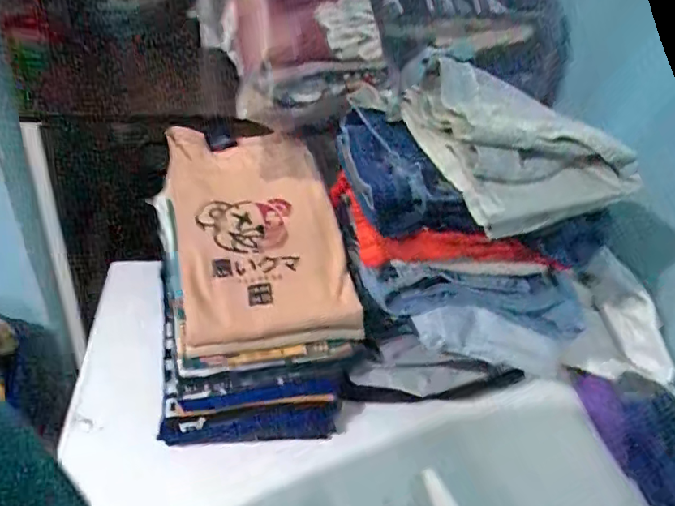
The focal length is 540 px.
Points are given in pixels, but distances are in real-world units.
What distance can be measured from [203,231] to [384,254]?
20.0 cm

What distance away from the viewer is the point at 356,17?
679mm

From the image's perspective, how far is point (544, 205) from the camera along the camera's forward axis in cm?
50.2

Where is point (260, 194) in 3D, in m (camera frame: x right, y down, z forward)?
(-0.096, -0.073, 0.668)

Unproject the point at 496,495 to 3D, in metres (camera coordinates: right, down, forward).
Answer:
(0.172, 0.262, 0.584)

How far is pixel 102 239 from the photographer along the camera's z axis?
80.3 cm

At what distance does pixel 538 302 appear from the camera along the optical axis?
0.609 m

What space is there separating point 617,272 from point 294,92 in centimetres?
49.9

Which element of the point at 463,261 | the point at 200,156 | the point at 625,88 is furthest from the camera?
the point at 625,88

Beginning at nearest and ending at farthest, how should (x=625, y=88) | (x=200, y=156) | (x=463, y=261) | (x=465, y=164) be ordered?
(x=465, y=164), (x=463, y=261), (x=200, y=156), (x=625, y=88)

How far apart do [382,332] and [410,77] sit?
28.5cm

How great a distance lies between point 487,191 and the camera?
49.4 centimetres

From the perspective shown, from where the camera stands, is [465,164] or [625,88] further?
[625,88]

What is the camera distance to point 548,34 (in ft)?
2.529

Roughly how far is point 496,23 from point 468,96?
254 millimetres

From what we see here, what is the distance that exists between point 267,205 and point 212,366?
183 mm

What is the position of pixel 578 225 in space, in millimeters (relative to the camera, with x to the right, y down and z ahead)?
(233, -26, 523)

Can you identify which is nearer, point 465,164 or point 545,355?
point 465,164

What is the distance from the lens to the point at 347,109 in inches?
25.29

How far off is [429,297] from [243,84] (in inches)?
15.83

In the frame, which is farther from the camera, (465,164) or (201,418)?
(201,418)

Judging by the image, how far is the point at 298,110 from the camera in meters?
0.719

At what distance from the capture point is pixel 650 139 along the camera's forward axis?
795 millimetres
